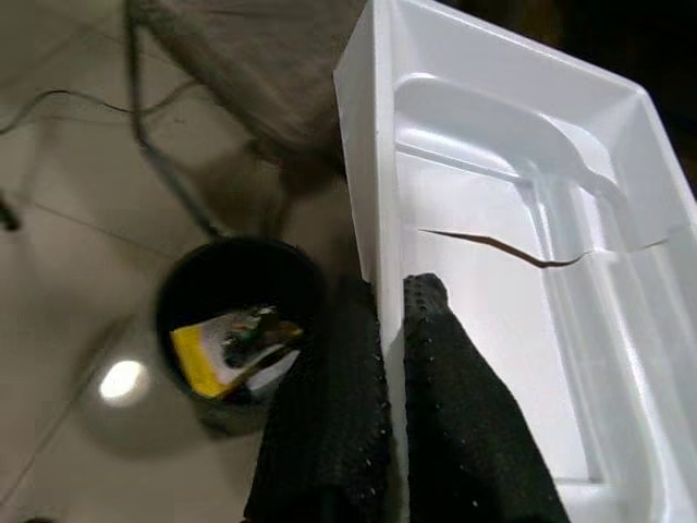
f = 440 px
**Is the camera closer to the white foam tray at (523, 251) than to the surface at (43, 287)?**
Yes

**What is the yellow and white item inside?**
A round black bin

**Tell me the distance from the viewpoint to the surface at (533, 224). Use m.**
Its depth is about 0.160 m.

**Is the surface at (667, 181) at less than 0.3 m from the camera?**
Yes

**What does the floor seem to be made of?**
Shiny tiles

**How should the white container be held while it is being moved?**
Gently, with its weight supported

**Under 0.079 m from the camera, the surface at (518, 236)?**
No

